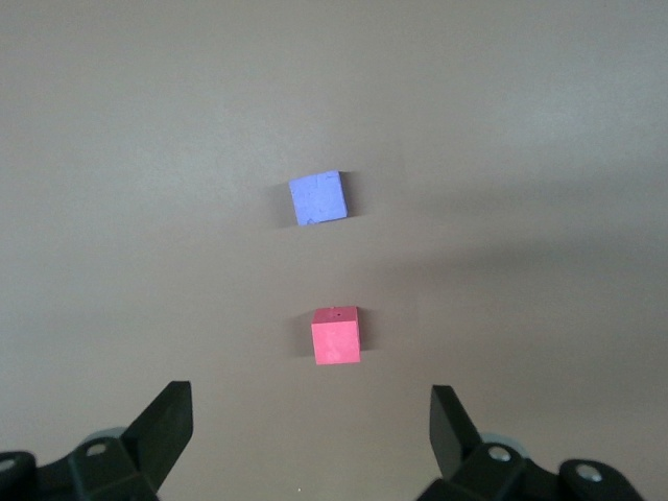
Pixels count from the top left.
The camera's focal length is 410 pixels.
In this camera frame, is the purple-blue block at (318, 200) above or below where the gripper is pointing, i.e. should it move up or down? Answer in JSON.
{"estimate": "up"}
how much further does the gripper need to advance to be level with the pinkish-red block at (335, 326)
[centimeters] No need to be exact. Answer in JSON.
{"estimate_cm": 37}
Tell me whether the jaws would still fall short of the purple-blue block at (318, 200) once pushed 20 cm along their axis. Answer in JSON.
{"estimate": true}
